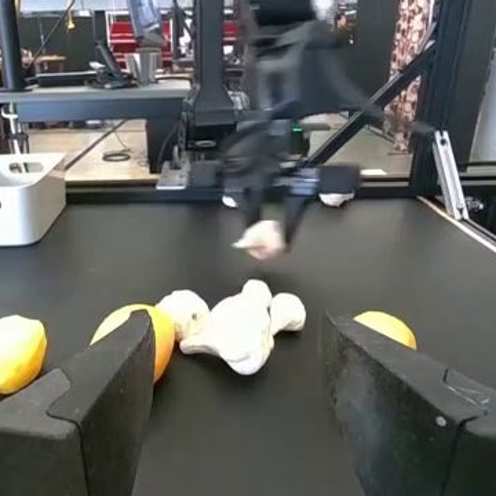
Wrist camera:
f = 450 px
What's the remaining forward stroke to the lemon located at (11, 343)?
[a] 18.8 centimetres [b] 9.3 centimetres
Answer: [a]
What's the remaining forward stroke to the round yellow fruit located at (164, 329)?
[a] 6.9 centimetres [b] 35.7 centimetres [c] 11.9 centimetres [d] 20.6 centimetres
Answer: [d]
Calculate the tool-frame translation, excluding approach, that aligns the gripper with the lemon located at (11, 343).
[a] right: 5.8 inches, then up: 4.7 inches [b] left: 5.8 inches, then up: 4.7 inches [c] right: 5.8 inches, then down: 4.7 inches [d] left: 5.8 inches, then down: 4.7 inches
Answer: [d]
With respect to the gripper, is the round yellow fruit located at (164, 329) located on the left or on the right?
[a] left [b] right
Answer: [a]
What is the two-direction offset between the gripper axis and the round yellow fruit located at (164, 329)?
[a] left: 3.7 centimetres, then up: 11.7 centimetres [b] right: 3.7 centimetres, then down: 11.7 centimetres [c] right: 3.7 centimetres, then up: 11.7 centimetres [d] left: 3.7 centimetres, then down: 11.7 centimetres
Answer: [d]
